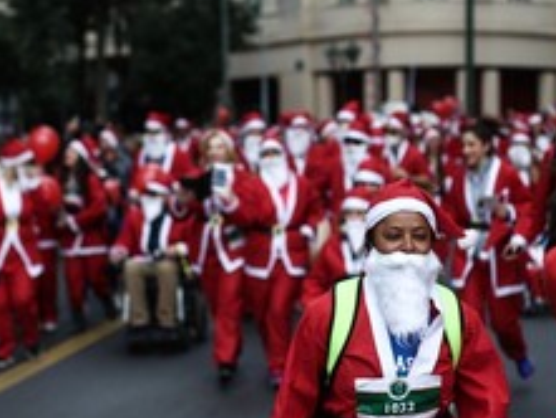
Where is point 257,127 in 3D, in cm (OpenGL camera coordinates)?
(-23, 95, -1631)

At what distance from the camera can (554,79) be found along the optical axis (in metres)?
43.8

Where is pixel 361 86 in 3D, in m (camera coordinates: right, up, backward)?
(2.64, 3.87, -44.20)

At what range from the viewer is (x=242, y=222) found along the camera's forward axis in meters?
11.0

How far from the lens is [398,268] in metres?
4.52

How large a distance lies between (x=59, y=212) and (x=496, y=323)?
5288 mm

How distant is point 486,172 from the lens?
36.3ft

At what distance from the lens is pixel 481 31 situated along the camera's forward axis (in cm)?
4238

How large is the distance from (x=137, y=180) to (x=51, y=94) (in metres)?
30.7

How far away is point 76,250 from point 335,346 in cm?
1027

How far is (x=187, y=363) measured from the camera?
11.9 meters

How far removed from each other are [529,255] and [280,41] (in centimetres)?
3775

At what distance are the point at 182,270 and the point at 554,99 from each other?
108 feet

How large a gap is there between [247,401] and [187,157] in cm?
650

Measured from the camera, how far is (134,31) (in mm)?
44750

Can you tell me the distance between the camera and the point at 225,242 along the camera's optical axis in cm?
1113

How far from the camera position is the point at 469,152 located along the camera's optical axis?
1100 cm

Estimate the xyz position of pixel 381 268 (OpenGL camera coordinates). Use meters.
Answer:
(0.34, -0.19, -4.53)
